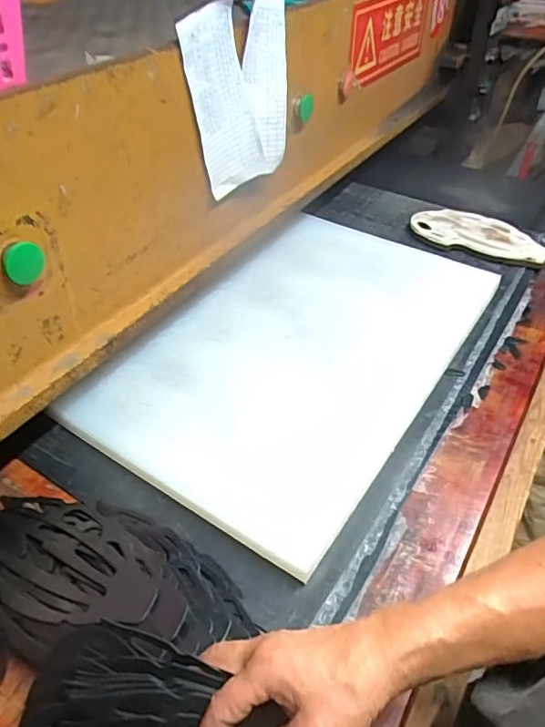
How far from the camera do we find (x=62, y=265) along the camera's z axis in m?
0.547

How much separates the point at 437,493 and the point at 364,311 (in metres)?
0.318

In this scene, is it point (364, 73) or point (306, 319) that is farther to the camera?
point (364, 73)

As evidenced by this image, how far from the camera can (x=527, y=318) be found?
2.770 feet

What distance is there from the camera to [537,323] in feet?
2.740

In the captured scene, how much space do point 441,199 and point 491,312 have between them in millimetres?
438

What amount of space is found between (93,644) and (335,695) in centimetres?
20.1

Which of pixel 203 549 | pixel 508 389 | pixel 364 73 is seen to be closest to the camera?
pixel 203 549

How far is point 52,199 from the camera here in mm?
509

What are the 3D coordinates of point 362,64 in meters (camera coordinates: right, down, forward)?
(0.172, -0.574, 1.021)

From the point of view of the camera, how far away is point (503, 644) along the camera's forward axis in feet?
1.105

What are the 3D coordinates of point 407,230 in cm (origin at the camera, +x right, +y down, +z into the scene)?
(26.2, -25.7, 103.3)

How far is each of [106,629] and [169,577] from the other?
0.278 ft

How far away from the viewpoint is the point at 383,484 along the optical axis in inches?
23.74

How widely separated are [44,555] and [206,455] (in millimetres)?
192

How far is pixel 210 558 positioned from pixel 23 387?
10.20 inches

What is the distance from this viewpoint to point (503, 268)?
36.92 inches

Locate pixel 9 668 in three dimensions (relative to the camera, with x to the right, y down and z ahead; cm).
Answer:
(-22.5, 26.1, 45.6)

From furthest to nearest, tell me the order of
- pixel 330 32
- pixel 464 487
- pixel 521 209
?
pixel 521 209
pixel 330 32
pixel 464 487

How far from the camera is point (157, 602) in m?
0.464

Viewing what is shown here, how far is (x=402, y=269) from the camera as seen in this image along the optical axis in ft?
2.870

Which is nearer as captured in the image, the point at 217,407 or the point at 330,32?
the point at 217,407

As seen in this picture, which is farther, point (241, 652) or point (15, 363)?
point (15, 363)
